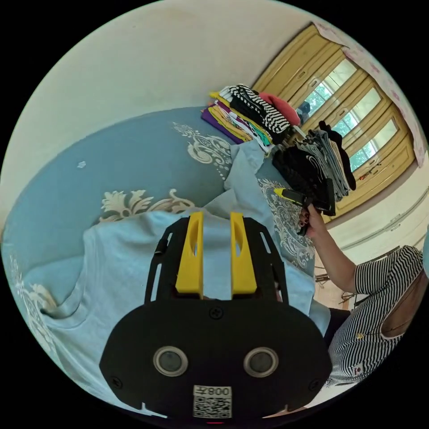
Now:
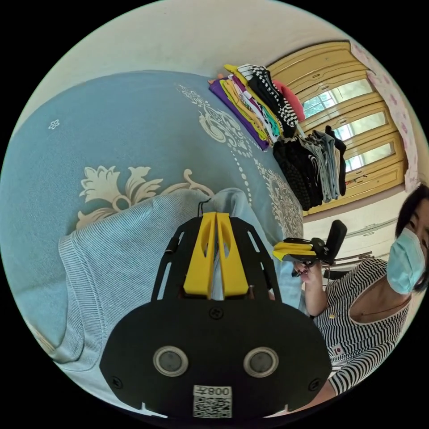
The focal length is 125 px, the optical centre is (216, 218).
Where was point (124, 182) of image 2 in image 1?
[128, 200]
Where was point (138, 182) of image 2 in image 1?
[137, 200]
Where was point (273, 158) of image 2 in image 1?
[272, 167]
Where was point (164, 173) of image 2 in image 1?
[156, 193]
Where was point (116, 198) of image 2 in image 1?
[122, 209]
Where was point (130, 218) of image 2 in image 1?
[129, 221]
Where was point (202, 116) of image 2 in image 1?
[190, 146]
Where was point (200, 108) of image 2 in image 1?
[189, 139]
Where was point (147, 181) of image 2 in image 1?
[142, 199]
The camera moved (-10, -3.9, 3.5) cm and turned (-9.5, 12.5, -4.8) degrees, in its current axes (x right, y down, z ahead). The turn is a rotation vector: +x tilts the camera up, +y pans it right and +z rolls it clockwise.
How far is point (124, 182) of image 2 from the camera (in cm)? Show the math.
Same point in image 1: (128, 200)
Lens distortion: too large to triangulate
Depth by eye ≈ 13.0 cm
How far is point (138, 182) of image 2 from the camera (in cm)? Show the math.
Same point in image 1: (137, 200)
Lens distortion: too large to triangulate
Depth by eye ≈ 14.2 cm
